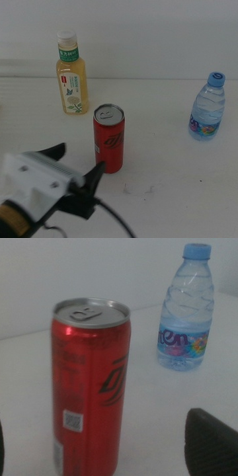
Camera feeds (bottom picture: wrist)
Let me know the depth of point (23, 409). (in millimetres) about 353 millimetres
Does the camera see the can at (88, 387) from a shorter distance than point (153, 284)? yes
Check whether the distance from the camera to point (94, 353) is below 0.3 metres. yes
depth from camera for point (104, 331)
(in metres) about 0.18 metres
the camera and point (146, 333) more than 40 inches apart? no
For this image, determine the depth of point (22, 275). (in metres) about 0.48 metres
